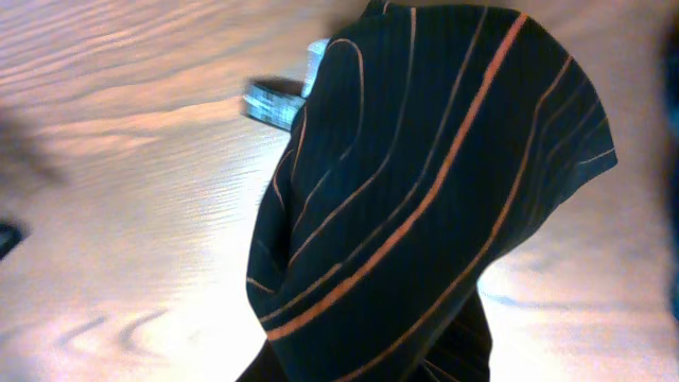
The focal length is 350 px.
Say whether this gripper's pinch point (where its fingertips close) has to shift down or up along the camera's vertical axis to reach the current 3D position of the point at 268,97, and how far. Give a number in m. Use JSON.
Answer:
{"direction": "up", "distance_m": 0.107}

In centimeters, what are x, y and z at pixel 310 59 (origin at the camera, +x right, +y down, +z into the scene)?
(-1.9, -9.5, 25.4)

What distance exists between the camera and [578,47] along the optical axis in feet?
0.727

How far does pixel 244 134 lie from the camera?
0.285 meters

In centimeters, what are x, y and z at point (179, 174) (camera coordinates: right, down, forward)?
(-14.1, -1.3, 31.0)

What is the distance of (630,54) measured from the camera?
0.716 feet

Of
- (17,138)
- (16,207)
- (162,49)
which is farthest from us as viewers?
(16,207)

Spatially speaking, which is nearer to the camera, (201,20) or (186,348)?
(201,20)

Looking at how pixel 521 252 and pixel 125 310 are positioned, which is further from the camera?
pixel 125 310

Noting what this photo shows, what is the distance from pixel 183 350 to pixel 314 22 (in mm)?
380

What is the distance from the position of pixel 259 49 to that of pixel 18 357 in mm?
534

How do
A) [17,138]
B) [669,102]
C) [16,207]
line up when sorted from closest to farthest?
[669,102] → [17,138] → [16,207]

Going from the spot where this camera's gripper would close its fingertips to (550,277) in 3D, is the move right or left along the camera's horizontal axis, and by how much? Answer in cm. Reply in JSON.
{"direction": "right", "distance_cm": 17.8}

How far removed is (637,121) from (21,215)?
0.559 m

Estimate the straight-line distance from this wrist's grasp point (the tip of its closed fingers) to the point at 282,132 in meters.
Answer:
0.205

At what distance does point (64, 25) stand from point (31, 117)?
97 mm

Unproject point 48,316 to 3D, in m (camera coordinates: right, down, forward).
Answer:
(-0.353, 0.156, 0.417)

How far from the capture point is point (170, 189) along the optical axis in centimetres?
31.7

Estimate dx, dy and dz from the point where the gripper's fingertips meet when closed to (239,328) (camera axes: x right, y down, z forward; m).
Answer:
(-0.104, 0.115, 0.273)

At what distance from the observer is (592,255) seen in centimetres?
27.0

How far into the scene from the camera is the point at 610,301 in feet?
0.926

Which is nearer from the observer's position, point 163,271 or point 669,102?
point 669,102

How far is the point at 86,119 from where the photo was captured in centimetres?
30.5

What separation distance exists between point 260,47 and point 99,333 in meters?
0.396

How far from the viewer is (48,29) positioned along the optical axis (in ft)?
0.917

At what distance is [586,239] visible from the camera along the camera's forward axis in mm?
267

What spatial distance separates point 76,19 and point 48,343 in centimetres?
40.6
